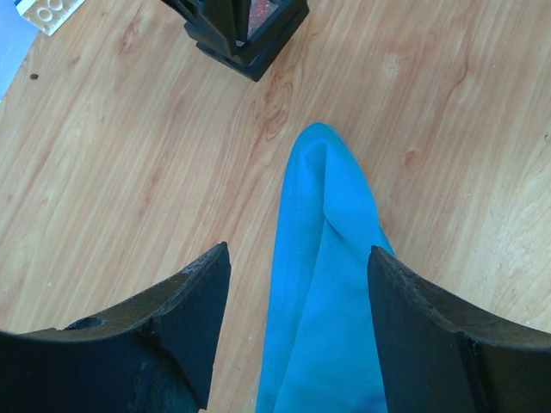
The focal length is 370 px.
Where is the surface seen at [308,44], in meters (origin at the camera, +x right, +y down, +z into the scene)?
(0.025, -0.119, 0.272)

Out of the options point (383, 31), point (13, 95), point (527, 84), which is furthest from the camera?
point (13, 95)

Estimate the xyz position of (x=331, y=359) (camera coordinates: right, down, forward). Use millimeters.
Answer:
(29, 78, 187)

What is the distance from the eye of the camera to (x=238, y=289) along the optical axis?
24.1 centimetres

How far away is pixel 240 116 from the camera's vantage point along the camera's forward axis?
279 millimetres

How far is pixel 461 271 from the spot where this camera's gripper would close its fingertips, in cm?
9.8

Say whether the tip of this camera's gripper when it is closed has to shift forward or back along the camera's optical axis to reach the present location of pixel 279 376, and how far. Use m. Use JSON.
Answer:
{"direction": "forward", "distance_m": 0.059}

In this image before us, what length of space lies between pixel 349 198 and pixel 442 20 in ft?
0.452

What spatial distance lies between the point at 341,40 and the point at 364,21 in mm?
20

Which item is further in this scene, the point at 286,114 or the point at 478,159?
the point at 286,114

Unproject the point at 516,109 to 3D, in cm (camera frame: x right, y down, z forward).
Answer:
(13.4, -5.4, 19.8)

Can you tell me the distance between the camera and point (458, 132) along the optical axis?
20.8cm

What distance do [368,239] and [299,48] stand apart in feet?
0.524

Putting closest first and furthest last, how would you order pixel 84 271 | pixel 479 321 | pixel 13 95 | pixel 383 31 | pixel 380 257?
pixel 479 321 < pixel 380 257 < pixel 383 31 < pixel 84 271 < pixel 13 95

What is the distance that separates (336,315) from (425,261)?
0.057m

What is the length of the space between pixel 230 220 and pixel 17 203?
0.781 feet

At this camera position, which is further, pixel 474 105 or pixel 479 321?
pixel 474 105

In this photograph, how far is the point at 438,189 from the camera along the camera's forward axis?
204 millimetres

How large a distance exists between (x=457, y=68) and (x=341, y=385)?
194 millimetres

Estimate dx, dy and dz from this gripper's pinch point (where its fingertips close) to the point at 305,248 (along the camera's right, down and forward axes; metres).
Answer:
(0.009, 0.006, 0.072)

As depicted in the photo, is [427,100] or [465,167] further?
[427,100]

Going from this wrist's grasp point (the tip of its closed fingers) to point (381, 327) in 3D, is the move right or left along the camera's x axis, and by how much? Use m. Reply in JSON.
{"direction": "right", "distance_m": 0.026}

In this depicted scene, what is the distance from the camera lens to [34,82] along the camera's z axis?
413 mm

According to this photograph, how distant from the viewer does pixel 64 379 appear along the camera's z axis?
0.166 feet

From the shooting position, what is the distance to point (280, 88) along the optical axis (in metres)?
0.272

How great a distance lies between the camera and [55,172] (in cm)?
35.5

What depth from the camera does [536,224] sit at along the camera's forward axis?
7.02 inches
